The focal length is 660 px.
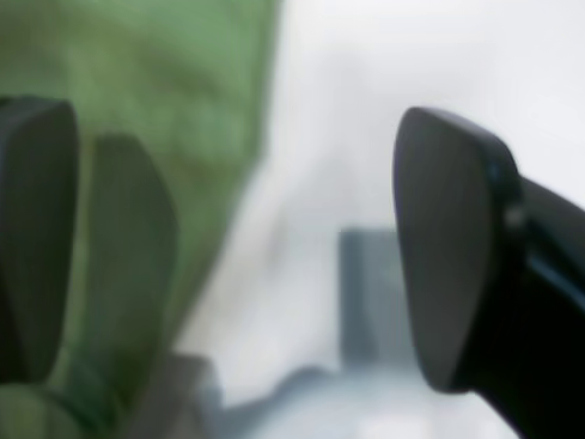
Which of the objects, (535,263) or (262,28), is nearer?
(535,263)

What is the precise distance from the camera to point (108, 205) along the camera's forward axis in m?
0.140

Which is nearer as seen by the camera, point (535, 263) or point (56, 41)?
point (535, 263)

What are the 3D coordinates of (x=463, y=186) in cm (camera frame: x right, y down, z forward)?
(2.2, -0.4, 8.9)

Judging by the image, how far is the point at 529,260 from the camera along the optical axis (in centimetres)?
7.9

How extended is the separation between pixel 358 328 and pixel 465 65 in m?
0.058

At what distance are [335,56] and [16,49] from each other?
0.221ft

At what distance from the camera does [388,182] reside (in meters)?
0.136

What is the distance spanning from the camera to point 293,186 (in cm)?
13.7

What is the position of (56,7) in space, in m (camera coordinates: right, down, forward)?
(-0.049, -0.044, 0.130)

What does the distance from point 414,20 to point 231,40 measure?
3.6cm

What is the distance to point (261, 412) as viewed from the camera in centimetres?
14.8

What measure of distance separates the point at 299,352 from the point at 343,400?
14mm

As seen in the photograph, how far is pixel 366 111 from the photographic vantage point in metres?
0.134

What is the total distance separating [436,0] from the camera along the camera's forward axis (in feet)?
0.422

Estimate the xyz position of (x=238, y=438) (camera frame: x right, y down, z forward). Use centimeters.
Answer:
(-1.3, 5.0, 14.9)

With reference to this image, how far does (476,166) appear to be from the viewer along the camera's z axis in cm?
8.6

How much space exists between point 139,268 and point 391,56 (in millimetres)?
69

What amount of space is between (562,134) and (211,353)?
85mm

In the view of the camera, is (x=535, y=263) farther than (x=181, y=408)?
No

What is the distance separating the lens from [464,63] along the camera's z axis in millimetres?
131
